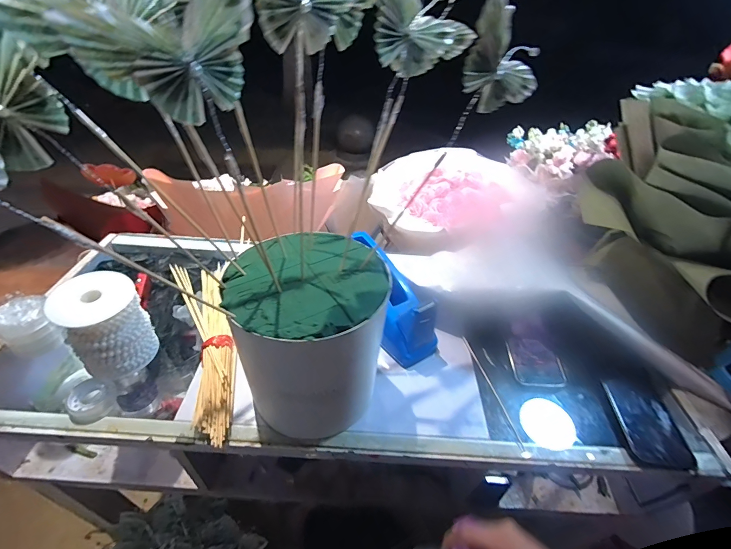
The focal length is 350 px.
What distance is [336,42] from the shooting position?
1.024ft

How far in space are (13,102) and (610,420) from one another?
671 mm

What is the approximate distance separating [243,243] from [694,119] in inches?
30.71

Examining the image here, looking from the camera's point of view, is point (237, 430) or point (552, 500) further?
point (552, 500)

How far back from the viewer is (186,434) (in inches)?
16.54

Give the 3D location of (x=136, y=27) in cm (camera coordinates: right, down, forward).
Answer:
(-12.1, -13.1, 18.4)

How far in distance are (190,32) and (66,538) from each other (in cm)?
135.8

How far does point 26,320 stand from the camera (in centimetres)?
45.2

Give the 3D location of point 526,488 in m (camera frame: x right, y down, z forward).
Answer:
(0.256, 0.340, 0.551)

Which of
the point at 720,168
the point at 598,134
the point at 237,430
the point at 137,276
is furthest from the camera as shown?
the point at 598,134

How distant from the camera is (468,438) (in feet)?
1.426

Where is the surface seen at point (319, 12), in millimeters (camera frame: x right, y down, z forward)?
(-33, -191, 253)

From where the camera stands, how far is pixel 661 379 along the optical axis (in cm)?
51.1

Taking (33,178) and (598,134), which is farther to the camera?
(598,134)

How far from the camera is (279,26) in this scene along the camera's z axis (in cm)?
24.4

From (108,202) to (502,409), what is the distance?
146.5cm

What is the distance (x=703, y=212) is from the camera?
1.666 ft

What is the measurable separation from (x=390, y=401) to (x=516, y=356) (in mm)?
205

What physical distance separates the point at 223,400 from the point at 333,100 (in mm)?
1023

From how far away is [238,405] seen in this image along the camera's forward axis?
18.02 inches

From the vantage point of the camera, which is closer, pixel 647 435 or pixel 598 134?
pixel 647 435

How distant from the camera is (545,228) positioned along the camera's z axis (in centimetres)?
82.7

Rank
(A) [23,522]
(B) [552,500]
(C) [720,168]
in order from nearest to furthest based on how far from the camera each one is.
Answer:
(C) [720,168] < (B) [552,500] < (A) [23,522]
